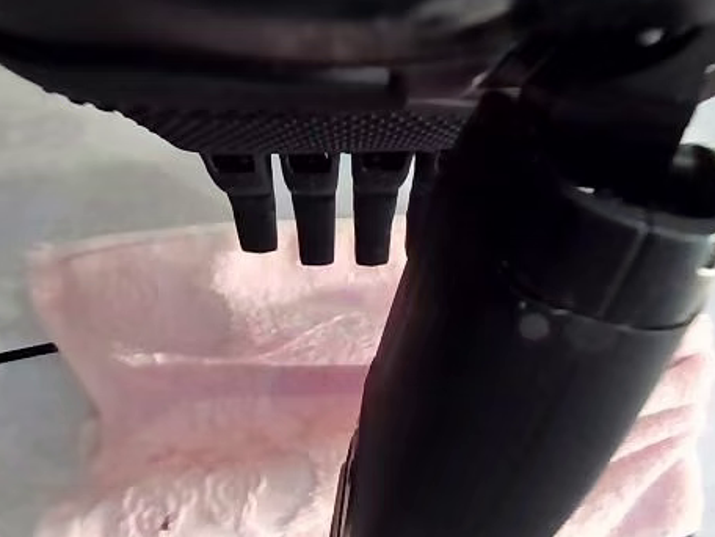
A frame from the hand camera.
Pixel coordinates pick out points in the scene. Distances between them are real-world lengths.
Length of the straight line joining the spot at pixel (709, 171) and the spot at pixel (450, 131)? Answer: Roughly 0.034 m
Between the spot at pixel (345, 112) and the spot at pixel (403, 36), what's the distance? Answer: Roughly 0.015 m
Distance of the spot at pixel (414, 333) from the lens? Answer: Roughly 0.069 m
